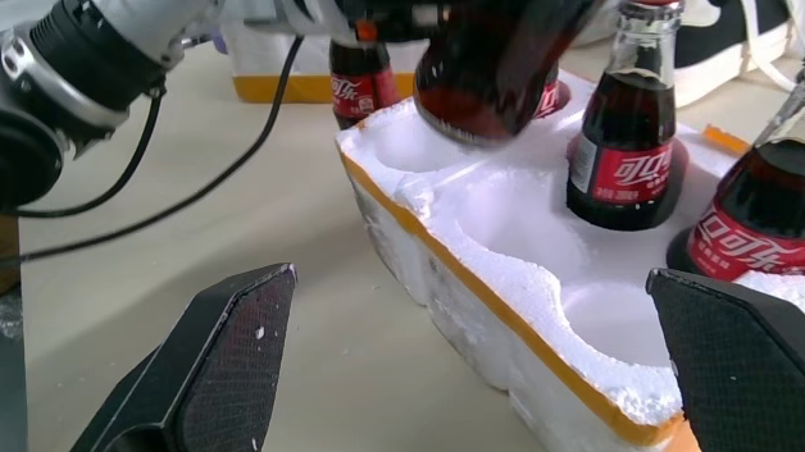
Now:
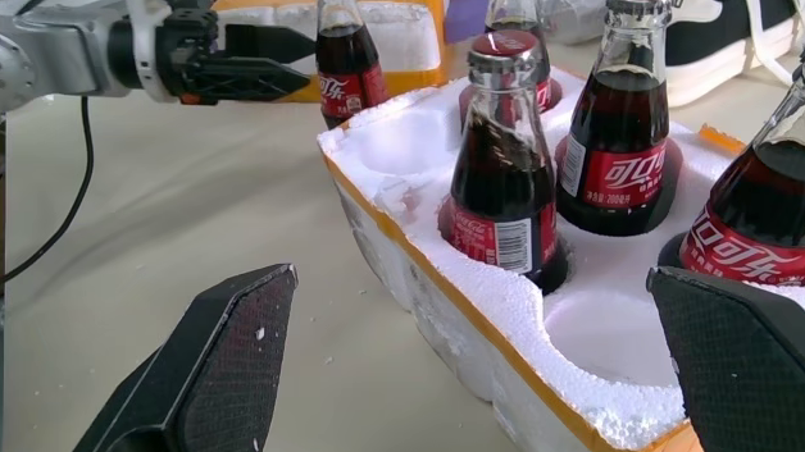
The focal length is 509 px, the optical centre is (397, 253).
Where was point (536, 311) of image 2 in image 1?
[555, 299]
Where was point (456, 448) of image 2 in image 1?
[474, 435]
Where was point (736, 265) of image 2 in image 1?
[741, 257]
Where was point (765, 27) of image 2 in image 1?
[761, 31]
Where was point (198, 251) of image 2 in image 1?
[212, 248]
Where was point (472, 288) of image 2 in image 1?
[493, 278]
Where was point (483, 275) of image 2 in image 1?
[504, 266]
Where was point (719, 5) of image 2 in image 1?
[717, 10]
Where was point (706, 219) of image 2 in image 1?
[713, 213]
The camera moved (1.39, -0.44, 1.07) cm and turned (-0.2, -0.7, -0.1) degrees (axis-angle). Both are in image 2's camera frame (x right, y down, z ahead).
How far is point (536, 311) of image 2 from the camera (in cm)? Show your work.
Same point in image 1: (555, 299)
Lens distortion: small
Without the rotation = (555, 299) rotated by (0.2, 0.7, 0.1) degrees = (562, 298)
Shift in x = 562 - 536 = 26 px
Pixels from centre = 562 - 397 = 165 px
Depth = (focal length · move right - pixels from centre · move ahead) / shift = (509 · 1.39 - 165 · 1.07) / 26 = (707.51 - 176.55) / 26 = 530.96 / 26 = 20.4 cm
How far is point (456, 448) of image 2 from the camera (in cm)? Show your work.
Same point in image 1: (474, 435)
Lens distortion: small
Without the rotation = (474, 435) rotated by (0.2, 0.7, 0.1) degrees = (480, 433)
Shift in x = 480 - 456 = 24 px
Pixels from centre = 480 - 397 = 83 px
Depth = (focal length · move right - pixels from centre · move ahead) / shift = (509 · 1.39 - 83 · 1.07) / 24 = (707.51 - 88.81) / 24 = 618.7 / 24 = 25.8 cm
